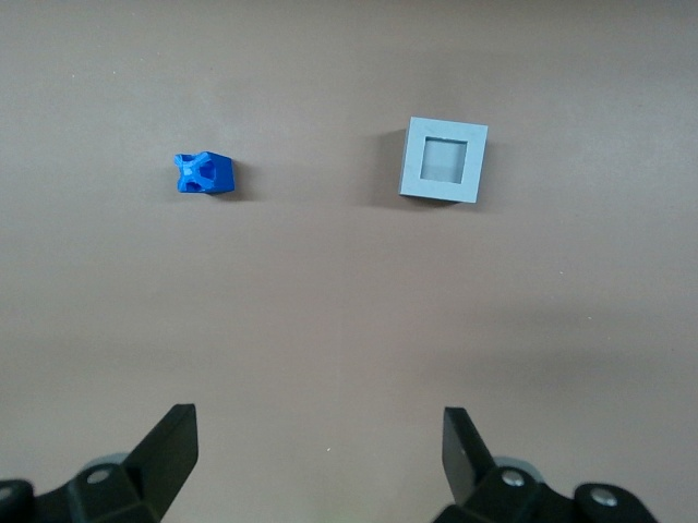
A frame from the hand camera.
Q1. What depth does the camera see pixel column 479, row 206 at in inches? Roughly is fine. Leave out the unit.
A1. 23

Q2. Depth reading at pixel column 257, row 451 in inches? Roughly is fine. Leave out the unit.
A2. 26

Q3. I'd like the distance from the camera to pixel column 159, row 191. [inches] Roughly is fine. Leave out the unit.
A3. 23

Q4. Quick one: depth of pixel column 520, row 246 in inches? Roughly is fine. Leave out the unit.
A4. 23

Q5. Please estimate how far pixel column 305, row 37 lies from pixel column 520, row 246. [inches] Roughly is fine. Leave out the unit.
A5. 16

